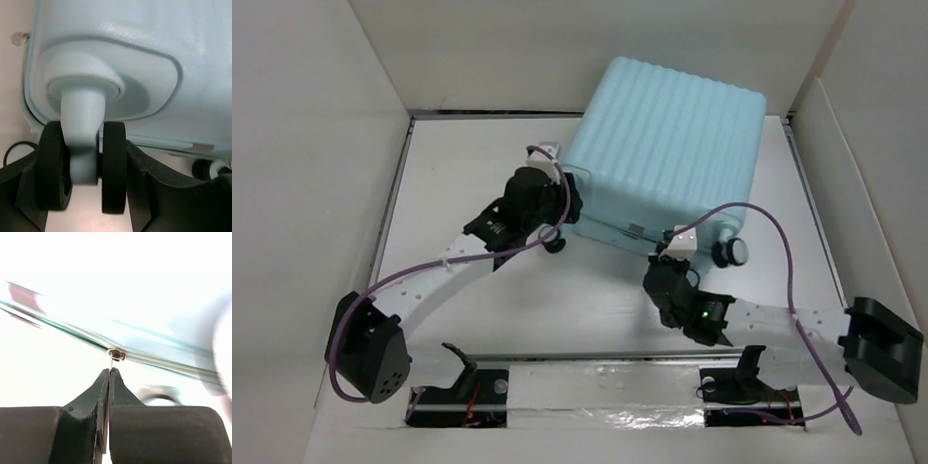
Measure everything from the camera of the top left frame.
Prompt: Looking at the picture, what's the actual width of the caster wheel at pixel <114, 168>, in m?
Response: Approximately 0.012 m.

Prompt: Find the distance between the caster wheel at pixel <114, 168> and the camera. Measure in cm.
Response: 9.4 cm or so.

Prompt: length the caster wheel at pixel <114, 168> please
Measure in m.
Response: 0.048 m or so.

